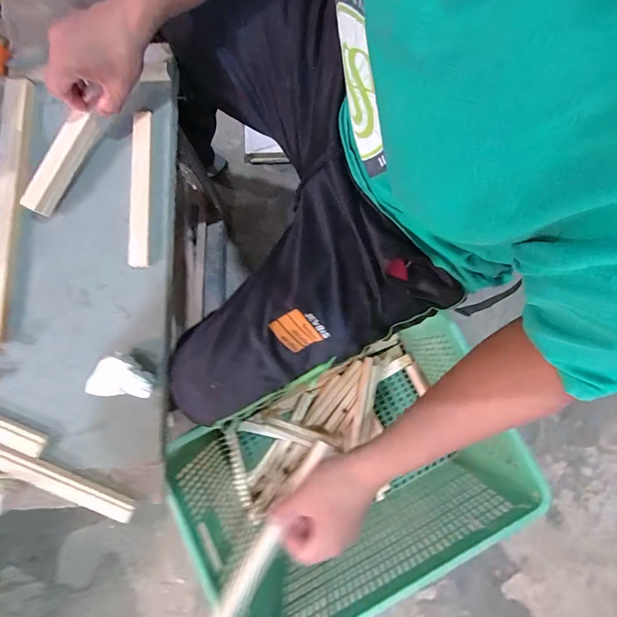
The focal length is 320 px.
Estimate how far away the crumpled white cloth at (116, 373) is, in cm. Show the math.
Edges: (88, 378), (156, 381)
Real span ≈ 8.9 cm
Apparent span = √((156 − 88)² + (381 − 378)²) = 68 px
Distance from the camera = focal length × real span ÷ apparent span = 320 × 8.9 ÷ 68 = 41.9 cm
